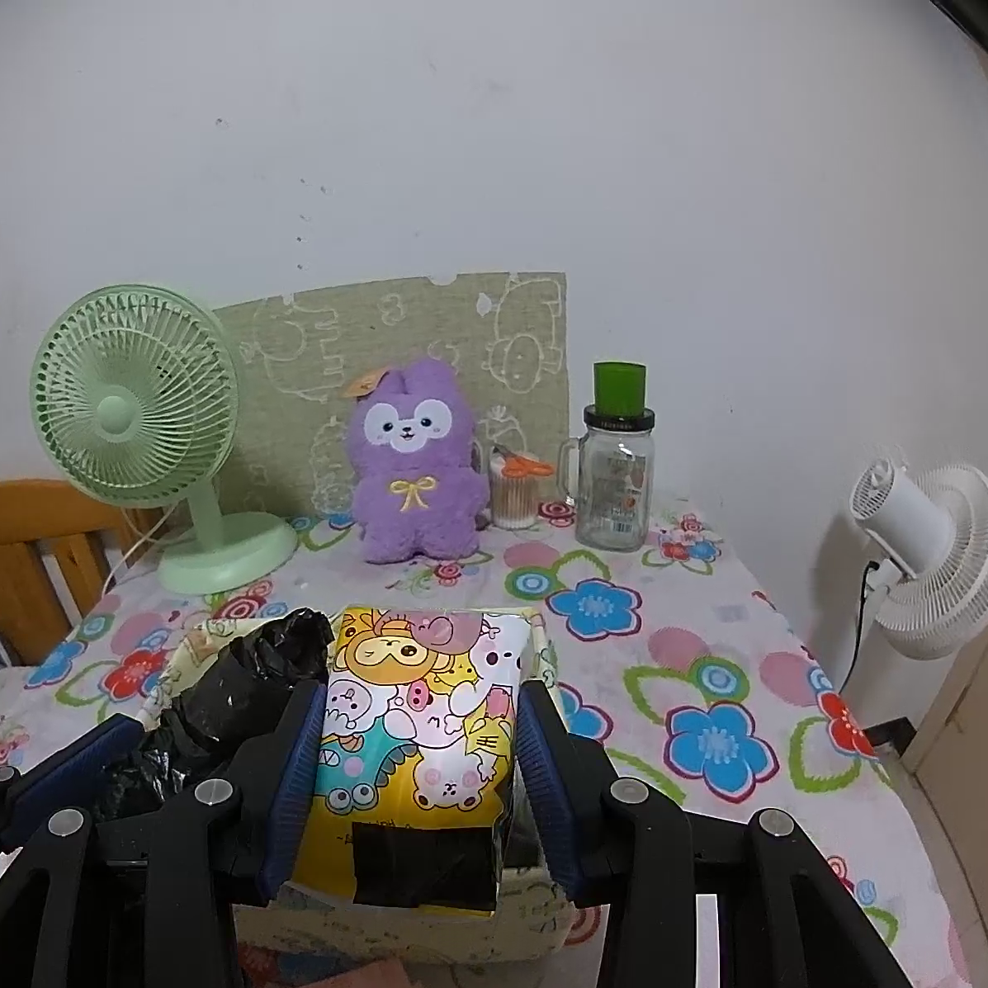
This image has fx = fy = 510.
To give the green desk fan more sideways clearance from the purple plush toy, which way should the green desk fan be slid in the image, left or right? left
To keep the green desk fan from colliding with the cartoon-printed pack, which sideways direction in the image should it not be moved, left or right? right
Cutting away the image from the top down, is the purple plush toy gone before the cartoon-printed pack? yes
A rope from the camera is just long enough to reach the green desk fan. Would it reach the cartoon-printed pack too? yes
